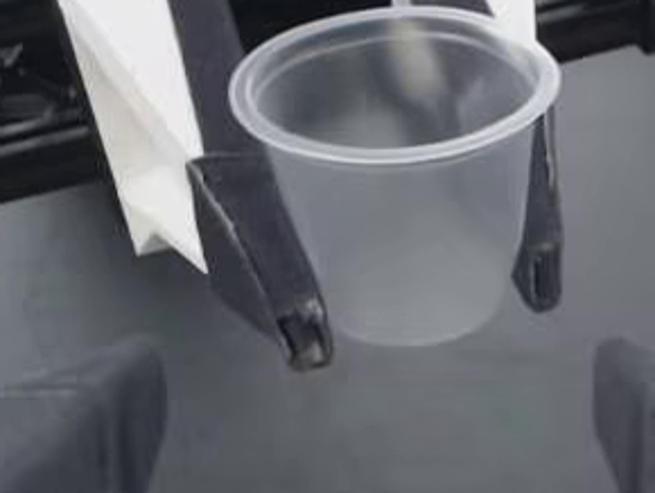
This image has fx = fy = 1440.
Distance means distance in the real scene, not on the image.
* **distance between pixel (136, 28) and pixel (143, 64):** 7 mm
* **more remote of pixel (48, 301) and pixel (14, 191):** pixel (48, 301)
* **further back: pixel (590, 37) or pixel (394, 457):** pixel (394, 457)
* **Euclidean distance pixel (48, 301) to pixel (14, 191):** 203 mm
